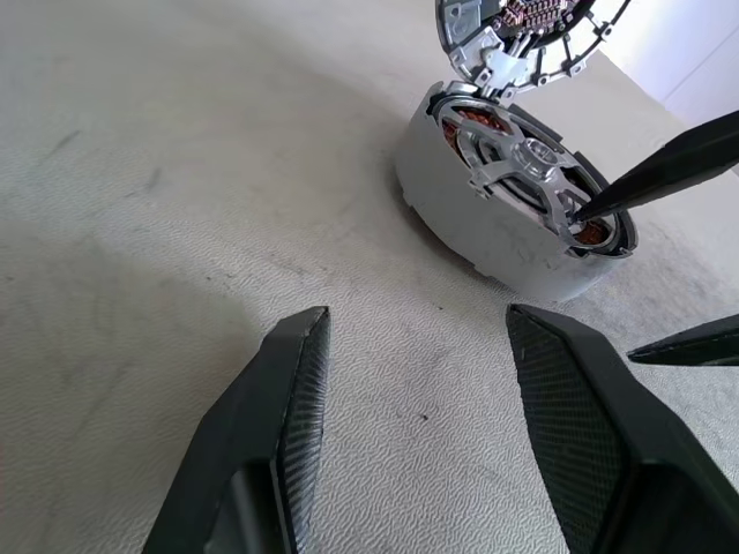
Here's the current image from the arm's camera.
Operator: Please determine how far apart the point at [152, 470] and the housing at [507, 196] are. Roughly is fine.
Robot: Best guess: 12cm.
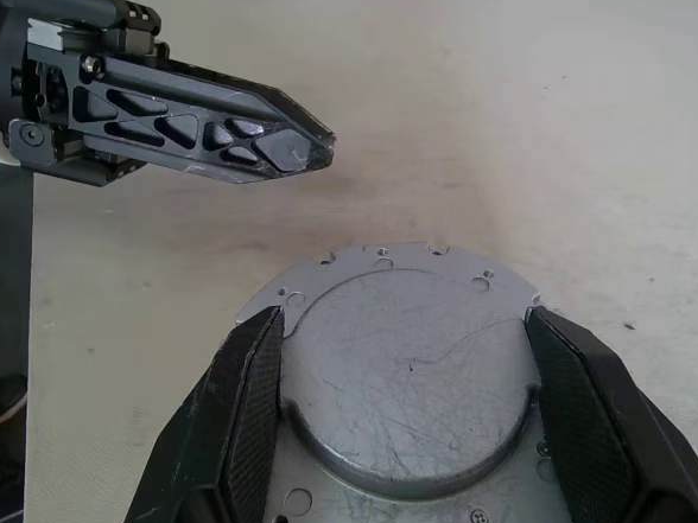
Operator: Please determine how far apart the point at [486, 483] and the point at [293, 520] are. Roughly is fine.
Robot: Best guess: 3cm.
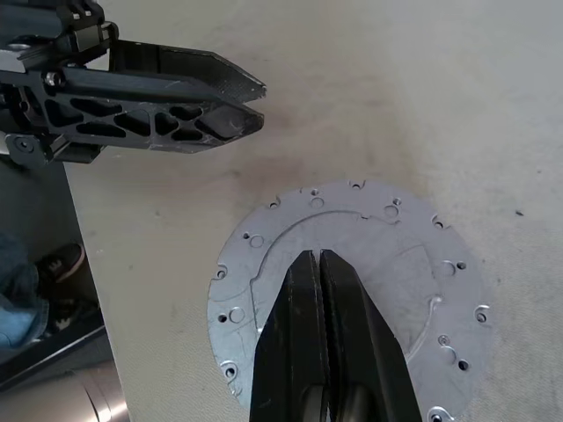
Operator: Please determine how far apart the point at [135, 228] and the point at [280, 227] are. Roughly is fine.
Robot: Best guess: 9cm.
